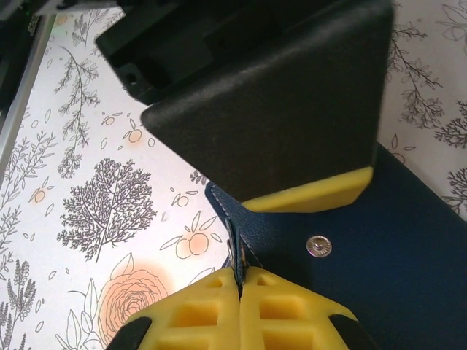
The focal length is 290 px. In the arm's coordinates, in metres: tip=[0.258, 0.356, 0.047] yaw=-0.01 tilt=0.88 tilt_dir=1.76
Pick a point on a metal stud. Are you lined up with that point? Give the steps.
Metal stud: pixel (318, 244)
Going straight down, the gripper lands at: (257, 287)
Error right in the picture ≈ 0.028 m
Error up in the picture ≈ 0.015 m
Picture right, in the arm's axes = (cos(yaw), sin(yaw)) = (cos(-0.01), sin(-0.01)) = (1.000, -0.010)
Picture up, in the arm's axes = (-sin(yaw), cos(yaw)) = (0.010, 1.000)
Move = error right × picture right + error up × picture up = 0.028 × (1.000, -0.010) + 0.015 × (0.010, 1.000) = (0.028, 0.015) m
New position = tip + move = (0.258, 0.356) + (0.028, 0.015) = (0.286, 0.371) m
Distance to move = √(0.028² + 0.015²) = 0.032 m
Lined up (within 0.02 m)? 0.032 ≥ 0.02, so no
